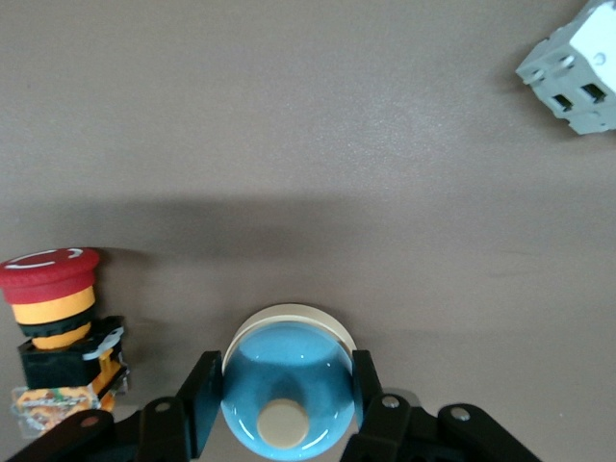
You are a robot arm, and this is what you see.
measured distance the blue bell @ (287, 389) to the surface at (574, 156): 16.2 centimetres.
the blue bell @ (287, 389)/the surface at (302, 268) closer to camera: The blue bell @ (287, 389).
the surface at (574, 156) depth value: 16.8 centimetres.
the surface at (225, 57) depth from viewpoint: 16.1 centimetres.
measured depth of the surface at (17, 98): 16.3 centimetres.
the surface at (189, 393) vs the surface at (423, 186) farther: The surface at (423, 186).
